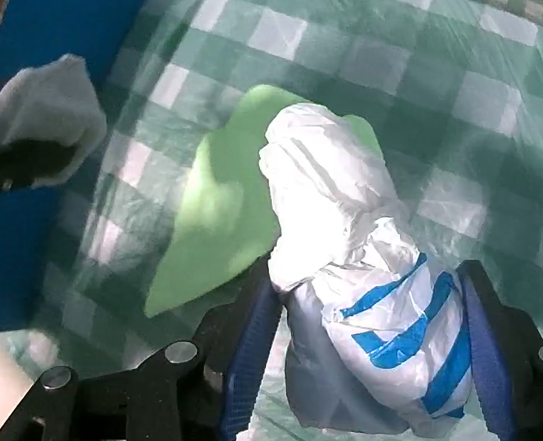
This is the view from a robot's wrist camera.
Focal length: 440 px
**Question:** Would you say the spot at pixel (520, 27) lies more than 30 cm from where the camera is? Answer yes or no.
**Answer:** no

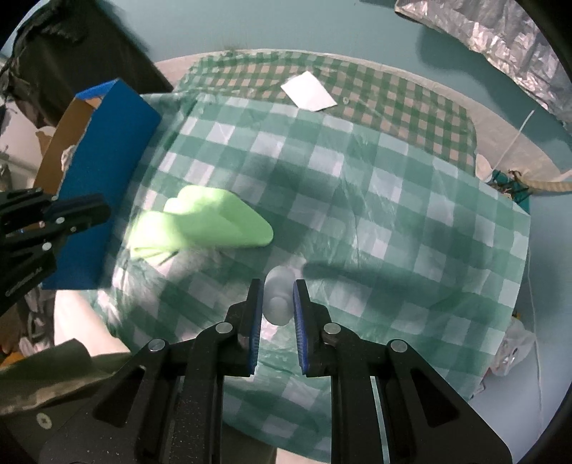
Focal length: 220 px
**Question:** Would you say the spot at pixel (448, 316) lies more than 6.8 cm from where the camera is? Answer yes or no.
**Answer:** yes

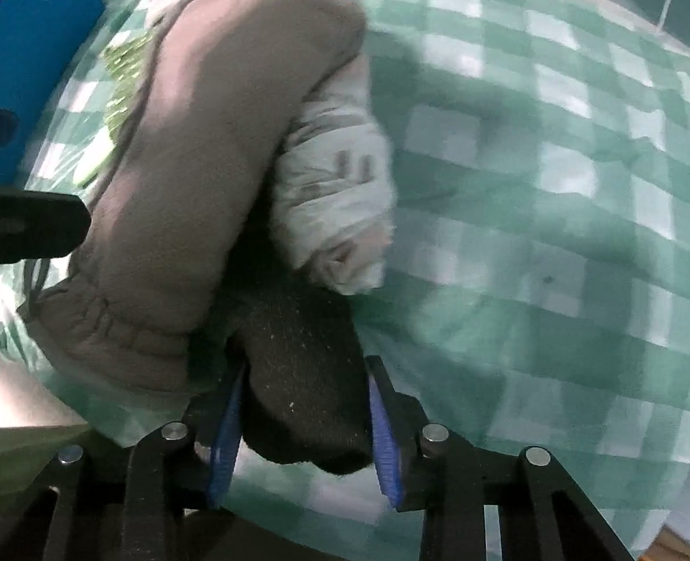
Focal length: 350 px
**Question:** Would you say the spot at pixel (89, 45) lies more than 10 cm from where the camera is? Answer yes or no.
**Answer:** yes

